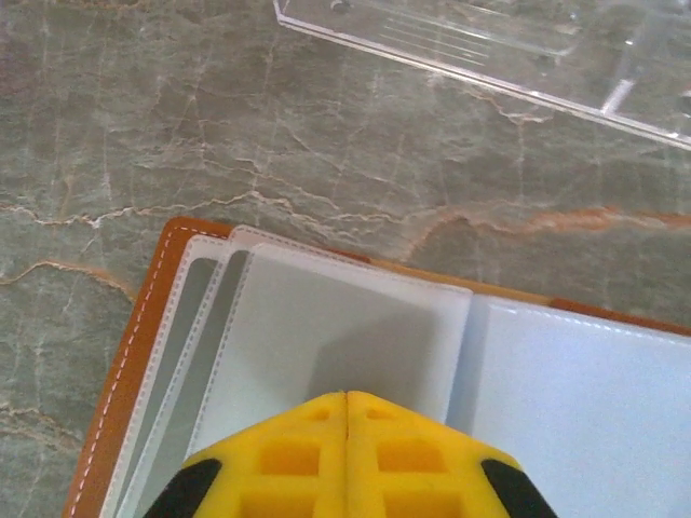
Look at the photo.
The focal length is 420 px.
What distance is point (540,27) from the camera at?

Around 11.8 cm.

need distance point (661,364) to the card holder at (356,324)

Around 6.7 cm.

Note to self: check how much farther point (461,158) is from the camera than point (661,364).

My estimate is 2.3 cm.

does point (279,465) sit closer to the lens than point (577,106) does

yes

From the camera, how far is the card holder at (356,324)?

I'd estimate 10.2 cm.

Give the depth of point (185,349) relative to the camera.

About 11.0 cm from the camera.

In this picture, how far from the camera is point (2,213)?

Depth: 13.0 cm.

